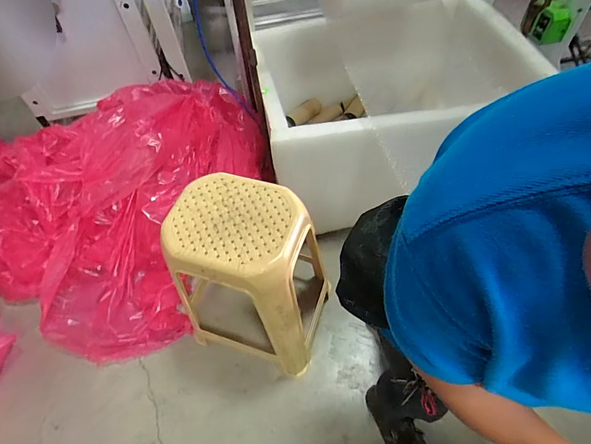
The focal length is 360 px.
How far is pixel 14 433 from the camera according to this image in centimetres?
112.3

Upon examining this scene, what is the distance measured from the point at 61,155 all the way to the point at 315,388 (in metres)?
1.292

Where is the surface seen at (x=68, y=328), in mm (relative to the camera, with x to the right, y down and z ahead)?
(-805, 378, 1286)

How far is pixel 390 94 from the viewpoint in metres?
1.589

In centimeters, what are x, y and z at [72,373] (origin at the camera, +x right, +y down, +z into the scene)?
(-75.8, 51.5, 123.2)

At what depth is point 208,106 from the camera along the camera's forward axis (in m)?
1.557

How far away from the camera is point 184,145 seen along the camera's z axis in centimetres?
141.1

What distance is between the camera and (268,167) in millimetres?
1548

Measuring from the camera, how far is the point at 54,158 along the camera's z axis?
4.638 feet

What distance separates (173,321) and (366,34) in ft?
3.855

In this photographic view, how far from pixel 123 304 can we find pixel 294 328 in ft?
2.360

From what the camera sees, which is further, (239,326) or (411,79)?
(411,79)

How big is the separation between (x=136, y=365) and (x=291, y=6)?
1.840 metres

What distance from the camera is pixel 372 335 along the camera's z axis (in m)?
1.255

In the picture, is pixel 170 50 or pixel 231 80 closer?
pixel 170 50

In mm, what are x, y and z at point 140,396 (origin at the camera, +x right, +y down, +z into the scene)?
(-511, 574, 1196)

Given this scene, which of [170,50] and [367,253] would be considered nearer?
[367,253]

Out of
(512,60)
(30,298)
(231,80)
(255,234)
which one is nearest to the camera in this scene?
(255,234)

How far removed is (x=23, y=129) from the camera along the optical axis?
205.9 cm

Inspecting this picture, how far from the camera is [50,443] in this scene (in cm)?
112.8

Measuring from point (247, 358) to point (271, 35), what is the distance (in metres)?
1.214

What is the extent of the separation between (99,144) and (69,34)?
57.0cm

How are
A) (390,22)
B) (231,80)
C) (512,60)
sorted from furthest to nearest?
1. (231,80)
2. (512,60)
3. (390,22)
